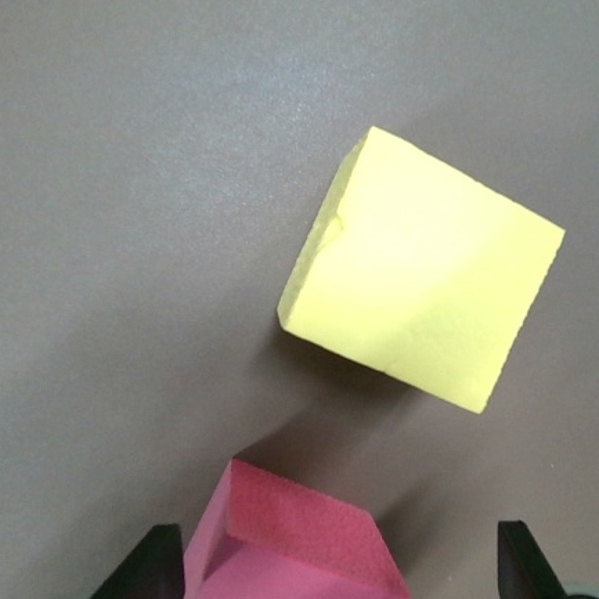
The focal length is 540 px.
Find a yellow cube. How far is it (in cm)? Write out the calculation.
Pixel: (421, 269)
Endpoints: (374, 368), (464, 175)
Span in the image = √((464 - 374)² + (368 - 175)²) = 213 px
Real span ≈ 5.7 cm
Depth = focal length × real span / span in the image = 540 × 5.7 / 213 = 14.5 cm
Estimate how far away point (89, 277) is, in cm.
17.9
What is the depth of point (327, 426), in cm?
20.4
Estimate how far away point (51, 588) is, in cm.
19.0
